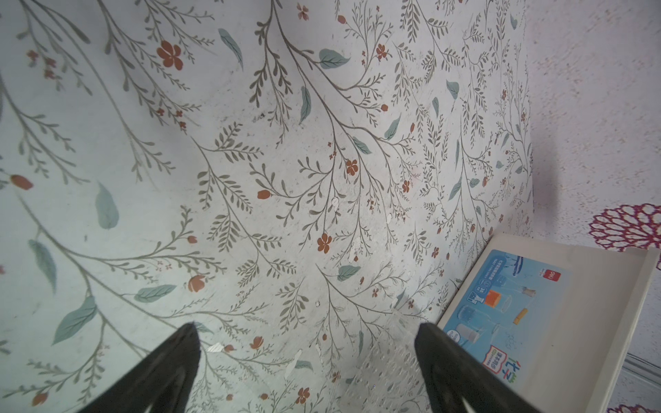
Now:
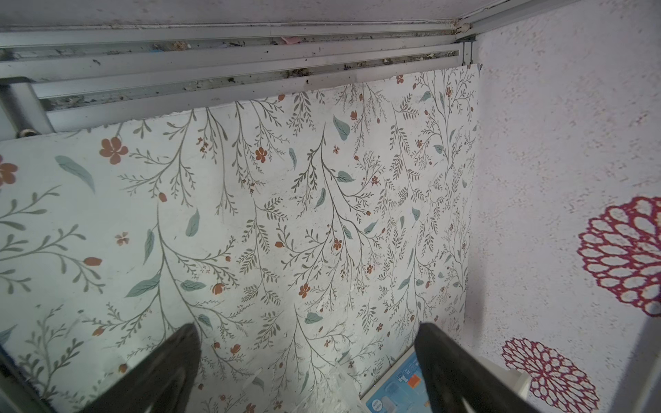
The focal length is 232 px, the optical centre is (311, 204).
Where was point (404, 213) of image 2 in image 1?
[436, 93]
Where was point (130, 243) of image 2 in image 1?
[11, 271]
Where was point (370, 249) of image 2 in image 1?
[400, 159]
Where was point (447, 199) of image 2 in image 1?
[493, 54]
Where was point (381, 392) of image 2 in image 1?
[454, 321]
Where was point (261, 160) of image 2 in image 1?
[176, 66]
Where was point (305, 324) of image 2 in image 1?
[340, 281]
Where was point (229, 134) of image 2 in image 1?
[88, 29]
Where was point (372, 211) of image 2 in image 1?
[389, 103]
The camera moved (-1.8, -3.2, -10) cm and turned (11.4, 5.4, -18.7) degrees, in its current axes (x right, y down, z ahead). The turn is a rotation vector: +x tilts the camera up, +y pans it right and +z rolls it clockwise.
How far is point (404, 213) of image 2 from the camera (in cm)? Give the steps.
In image 1: (436, 93)
Lens distortion: small, but non-square pixels can throw off triangulation
Depth: about 40.6 cm
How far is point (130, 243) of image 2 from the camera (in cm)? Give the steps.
In image 1: (11, 271)
Lens distortion: small
Corrected for the turn = (11, 271) rotated by (-11.4, -5.4, 18.7) degrees = (-85, 210)
Shift in x = -85 - 130 = -215 px
Pixels from centre = -85 - 311 = -396 px
Depth = (focal length * move right - pixels from centre * move ahead) / shift = (232 * (-1.8) - (-396) * (-10)) / (-215) = (-417.6 - 3960) / (-215) = -4377.6 / (-215) = 20.4 cm
